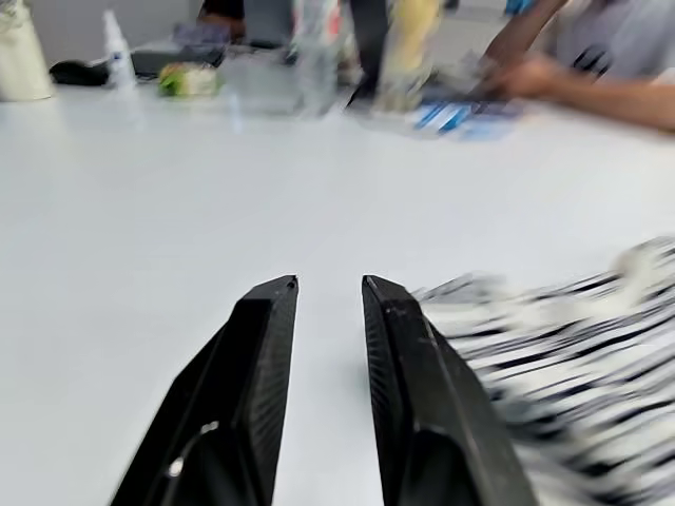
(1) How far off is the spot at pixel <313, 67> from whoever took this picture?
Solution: ~0.517 m
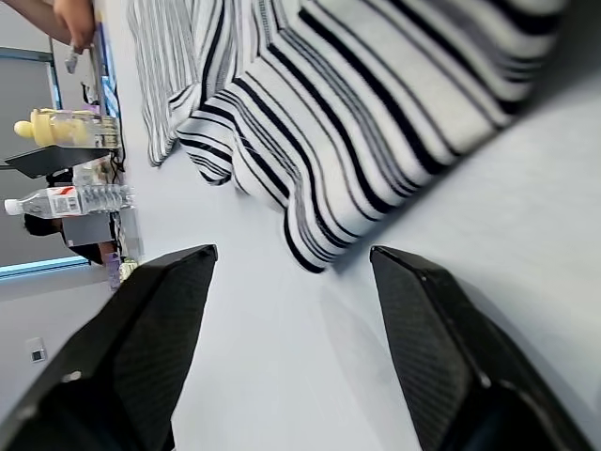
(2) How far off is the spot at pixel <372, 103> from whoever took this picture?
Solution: ~0.083 m
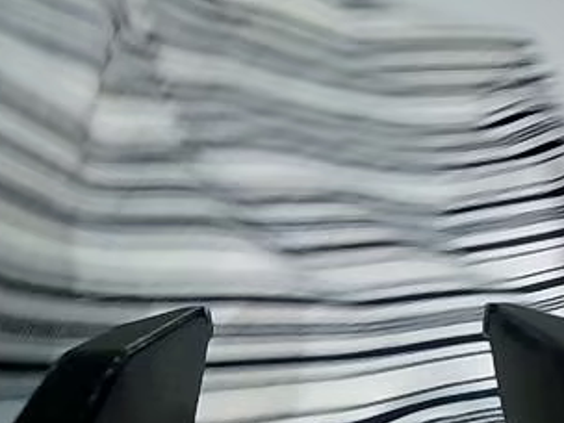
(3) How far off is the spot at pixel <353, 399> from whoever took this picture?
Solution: ~0.173 m
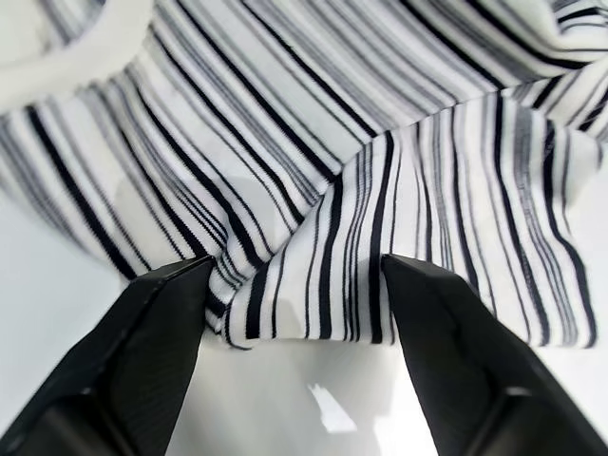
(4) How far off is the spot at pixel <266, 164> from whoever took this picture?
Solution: ~0.108 m
